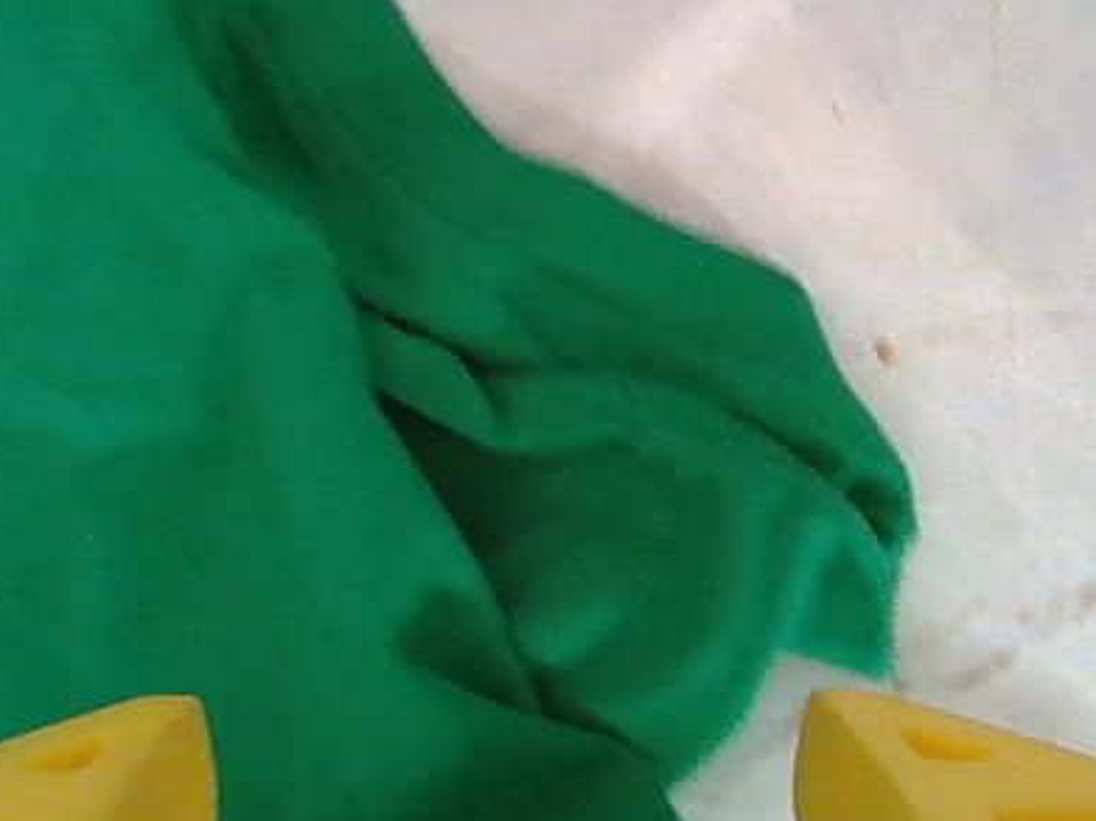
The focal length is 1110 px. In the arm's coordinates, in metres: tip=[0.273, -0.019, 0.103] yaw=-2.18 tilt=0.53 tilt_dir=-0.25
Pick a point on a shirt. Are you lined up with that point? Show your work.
Shirt: pixel (161, 502)
Where the gripper would land: (604, 576)
Offset right in the image ~ -0.075 m
Offset up in the image ~ 0.011 m
Image right, in the arm's axes = (cos(yaw), sin(yaw)) = (cos(-2.18), sin(-2.18)) = (-0.572, -0.820)
Image up, in the arm's axes = (-sin(yaw), cos(yaw)) = (0.820, -0.572)
Move = offset right * image right + offset up * image up = -0.075 * (-0.572, -0.820) + 0.011 * (0.820, -0.572) = (0.052, 0.055) m
New position = tip + move = (0.273, -0.019) + (0.052, 0.055) = (0.325, 0.036) m
Distance to move = sqrt(0.052**2 + 0.055**2) = 0.076 m
Lined up (within 0.02 m)? 0.076 >= 0.02, so no
